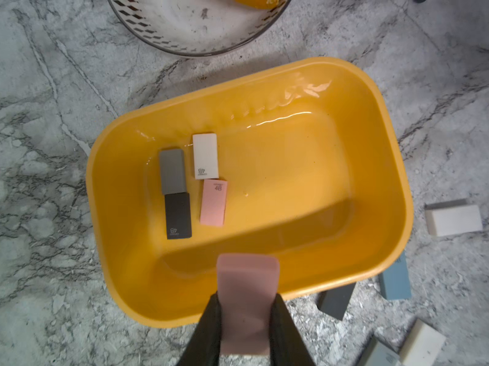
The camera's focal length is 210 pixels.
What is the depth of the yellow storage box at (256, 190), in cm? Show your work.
Real span ≈ 23.9 cm
Opposite edges: (95, 235), (399, 152)
Apparent span = √((399 − 95)² + (235 − 152)²) = 315 px
Depth = focal length × real span ÷ apparent span = 210 × 23.9 ÷ 315 = 15.9 cm
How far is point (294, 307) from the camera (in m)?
0.213
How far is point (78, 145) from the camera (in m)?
0.235
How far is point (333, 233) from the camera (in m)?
0.210
